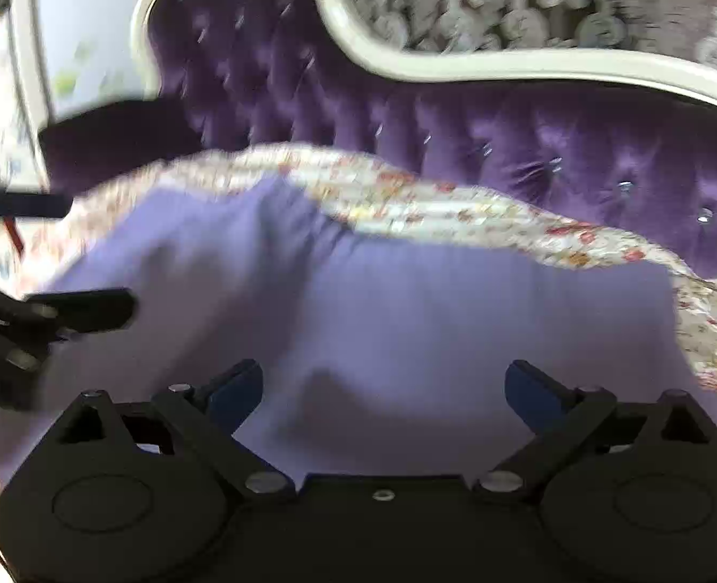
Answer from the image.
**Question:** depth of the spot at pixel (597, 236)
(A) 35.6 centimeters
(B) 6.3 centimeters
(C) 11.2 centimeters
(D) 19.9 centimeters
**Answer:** A

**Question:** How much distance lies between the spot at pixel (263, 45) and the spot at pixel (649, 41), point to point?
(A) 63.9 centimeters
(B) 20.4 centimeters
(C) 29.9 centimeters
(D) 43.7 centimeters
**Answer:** A

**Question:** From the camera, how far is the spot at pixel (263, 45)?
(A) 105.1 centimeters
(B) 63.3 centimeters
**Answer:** B

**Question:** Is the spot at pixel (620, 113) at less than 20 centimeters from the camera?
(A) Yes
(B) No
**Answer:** B

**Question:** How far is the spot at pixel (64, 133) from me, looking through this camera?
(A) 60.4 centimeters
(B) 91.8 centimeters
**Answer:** A

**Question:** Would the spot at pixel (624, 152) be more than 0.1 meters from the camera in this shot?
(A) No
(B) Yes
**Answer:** B

